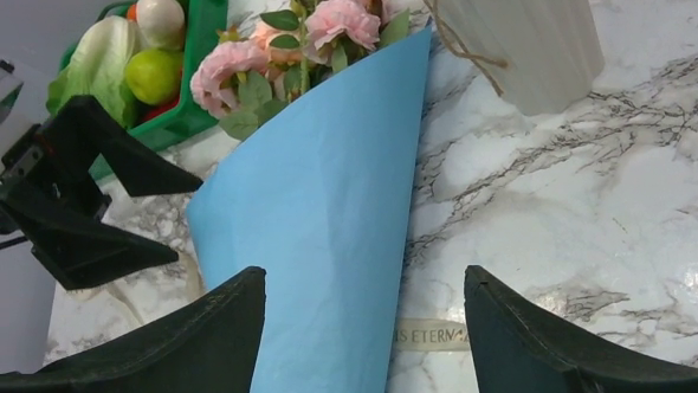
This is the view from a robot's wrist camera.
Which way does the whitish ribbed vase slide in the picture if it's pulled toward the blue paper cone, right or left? left
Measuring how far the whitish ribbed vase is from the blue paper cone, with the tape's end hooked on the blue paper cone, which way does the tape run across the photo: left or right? right
